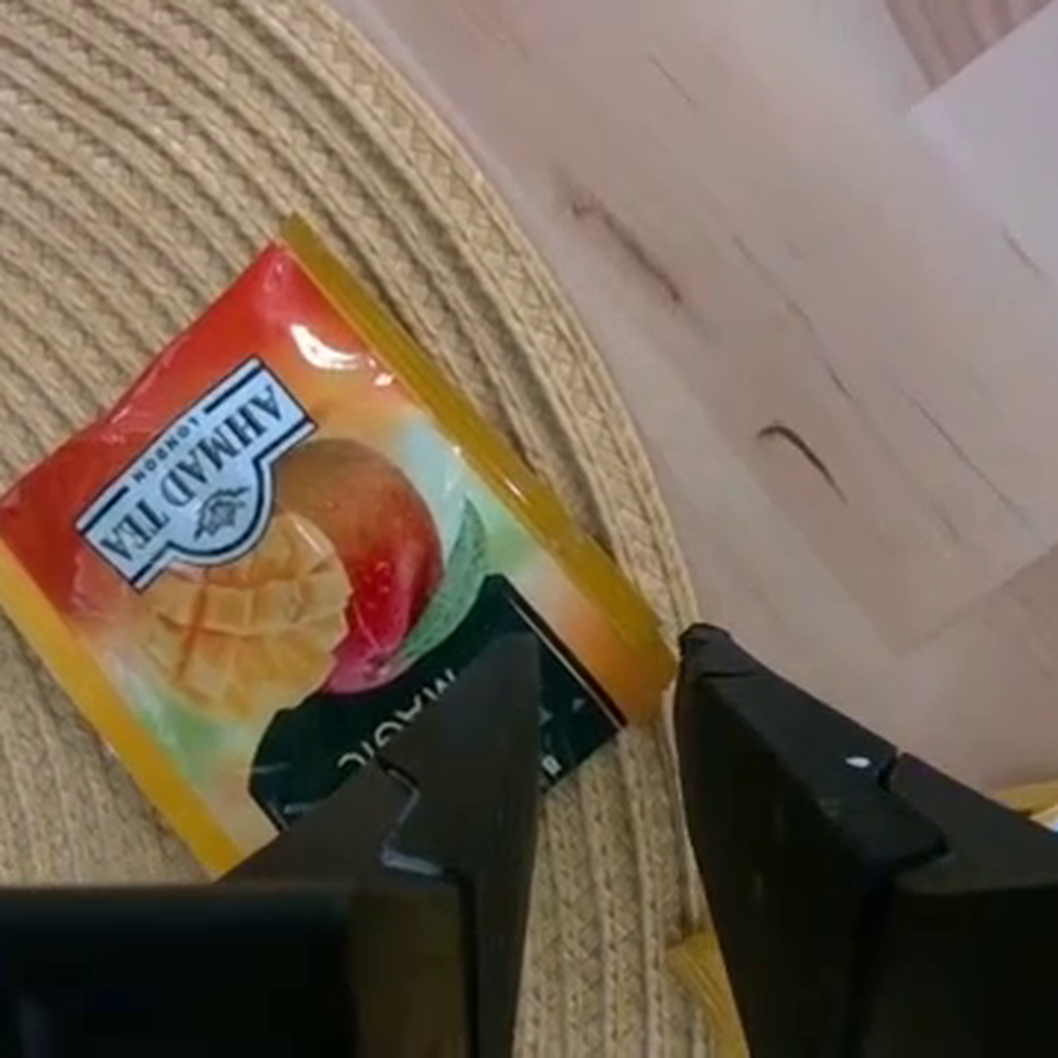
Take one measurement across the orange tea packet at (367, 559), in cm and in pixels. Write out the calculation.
Actual size ≈ 6.6 cm
Edge pixels: (133, 771), (502, 438)
Apparent size = √((502 − 133)² + (771 − 438)²) = 497 px
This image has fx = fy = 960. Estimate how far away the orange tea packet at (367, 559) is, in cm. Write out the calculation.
Distance from the camera = focal length × actual size / apparent size = 960 × 6.6 / 497 = 12.7 cm
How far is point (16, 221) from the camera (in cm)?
13.9
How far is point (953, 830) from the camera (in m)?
0.063
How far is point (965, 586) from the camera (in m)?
0.123
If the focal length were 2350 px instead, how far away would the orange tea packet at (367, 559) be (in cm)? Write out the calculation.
Distance from the camera = focal length × actual size / apparent size = 2350 × 6.6 / 497 = 31.2 cm
